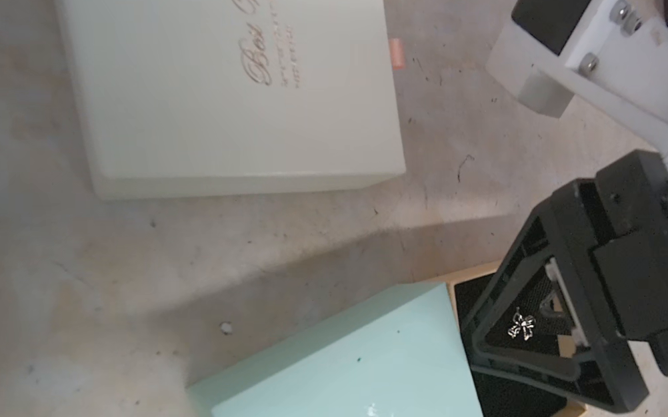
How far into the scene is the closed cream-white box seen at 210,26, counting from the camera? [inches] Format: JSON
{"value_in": 5.8}
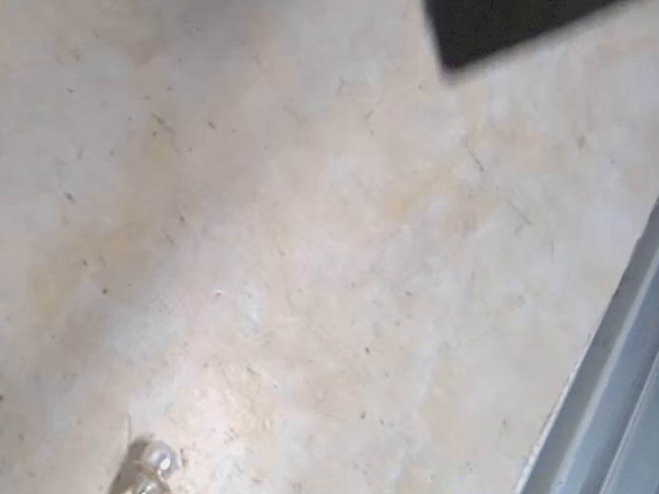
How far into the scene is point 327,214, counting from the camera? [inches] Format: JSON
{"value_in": 7.0}
